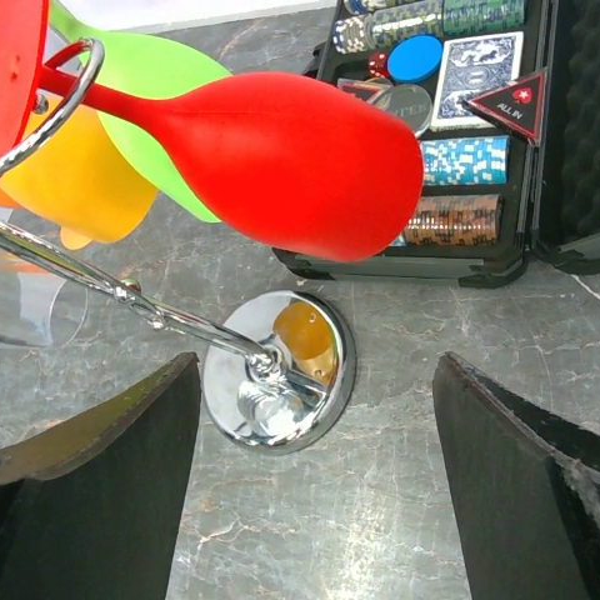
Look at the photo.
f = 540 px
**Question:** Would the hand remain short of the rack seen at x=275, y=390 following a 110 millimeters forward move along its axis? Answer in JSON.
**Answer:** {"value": true}

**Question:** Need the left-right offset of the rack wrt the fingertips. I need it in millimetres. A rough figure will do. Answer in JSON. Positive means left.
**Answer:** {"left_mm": 38}

